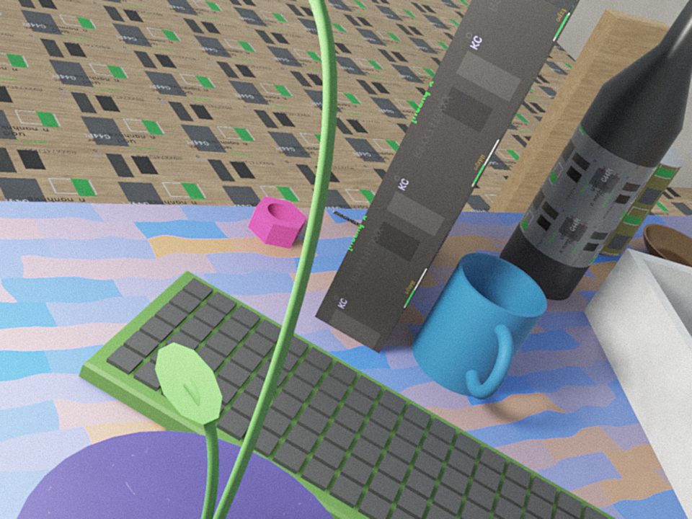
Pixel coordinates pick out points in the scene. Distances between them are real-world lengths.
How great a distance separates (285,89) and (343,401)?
2737mm

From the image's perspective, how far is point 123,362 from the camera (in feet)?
1.82

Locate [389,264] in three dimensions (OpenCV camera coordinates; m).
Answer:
(0.030, 0.003, 0.657)

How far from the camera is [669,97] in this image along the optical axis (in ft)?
2.50

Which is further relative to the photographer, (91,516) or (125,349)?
(125,349)

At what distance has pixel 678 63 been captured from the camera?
75.6 centimetres

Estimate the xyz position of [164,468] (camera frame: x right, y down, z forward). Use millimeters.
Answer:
(-71, 82, 369)

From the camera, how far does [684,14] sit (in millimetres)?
747

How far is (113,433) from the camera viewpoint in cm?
53.2

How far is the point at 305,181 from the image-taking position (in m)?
2.78

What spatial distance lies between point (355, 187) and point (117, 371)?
235.2 centimetres

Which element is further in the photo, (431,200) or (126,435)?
(431,200)

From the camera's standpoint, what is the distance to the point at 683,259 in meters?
1.05

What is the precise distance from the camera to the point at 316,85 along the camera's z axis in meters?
3.38

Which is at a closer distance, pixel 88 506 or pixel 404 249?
pixel 88 506

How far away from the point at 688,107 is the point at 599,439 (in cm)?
349.8

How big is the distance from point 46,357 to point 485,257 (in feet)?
1.06
